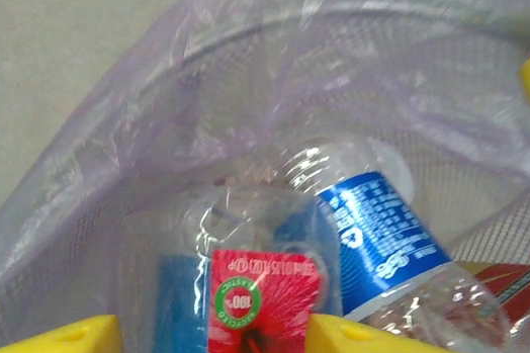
Query: Would the blue label seen at (x=378, y=236) be left of centre in a horizontally flipped copy of this image?
(A) yes (B) no
Result: A
Query: To push the blue label seen at (x=378, y=236) off the nearer of the photo's left and right edges, which side of it do I poke, right or left?
(A) right (B) left
Result: B
